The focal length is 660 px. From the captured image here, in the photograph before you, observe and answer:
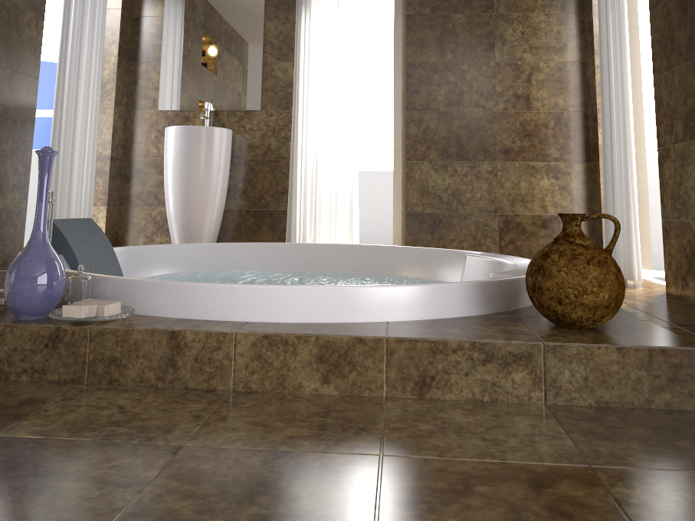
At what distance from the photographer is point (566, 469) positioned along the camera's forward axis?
1.16 m

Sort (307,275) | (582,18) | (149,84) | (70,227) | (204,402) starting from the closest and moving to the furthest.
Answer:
(204,402) → (70,227) → (307,275) → (582,18) → (149,84)

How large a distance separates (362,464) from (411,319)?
2.03ft

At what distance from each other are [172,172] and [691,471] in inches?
147

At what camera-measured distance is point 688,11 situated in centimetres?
285

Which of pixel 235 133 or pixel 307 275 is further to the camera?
pixel 235 133

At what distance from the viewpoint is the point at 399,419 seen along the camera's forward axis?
54.5 inches

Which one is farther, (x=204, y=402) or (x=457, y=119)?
(x=457, y=119)

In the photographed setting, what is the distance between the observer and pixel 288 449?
3.99ft

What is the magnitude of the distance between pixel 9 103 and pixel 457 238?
2.92 m

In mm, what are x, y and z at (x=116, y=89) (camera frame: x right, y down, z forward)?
(-1657, -1199, 4592)

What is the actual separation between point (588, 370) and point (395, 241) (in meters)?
3.34

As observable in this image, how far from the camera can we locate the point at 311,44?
182 inches

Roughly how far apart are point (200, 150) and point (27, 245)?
2.79 meters

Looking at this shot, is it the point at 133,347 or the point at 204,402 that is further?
the point at 133,347

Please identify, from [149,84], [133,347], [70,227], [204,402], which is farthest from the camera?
[149,84]

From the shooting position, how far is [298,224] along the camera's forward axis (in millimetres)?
4700

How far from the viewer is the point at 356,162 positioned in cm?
467

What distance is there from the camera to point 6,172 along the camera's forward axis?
3.41m

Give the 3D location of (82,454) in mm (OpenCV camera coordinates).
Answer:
(-428, 303, 1171)

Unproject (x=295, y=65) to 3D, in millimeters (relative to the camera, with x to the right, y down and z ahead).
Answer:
(-378, -1382, 4615)

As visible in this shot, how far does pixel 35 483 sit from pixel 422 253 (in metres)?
2.31

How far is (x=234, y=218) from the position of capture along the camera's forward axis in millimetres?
4778
